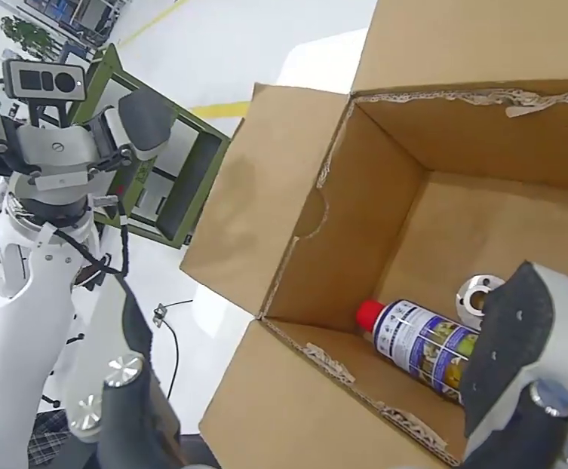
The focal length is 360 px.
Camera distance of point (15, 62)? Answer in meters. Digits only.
0.340
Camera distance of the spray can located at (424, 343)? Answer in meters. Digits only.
0.305
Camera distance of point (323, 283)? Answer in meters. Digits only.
0.371
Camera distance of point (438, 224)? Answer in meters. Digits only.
0.402
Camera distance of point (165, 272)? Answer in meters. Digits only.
2.205
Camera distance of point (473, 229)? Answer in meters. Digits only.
0.370
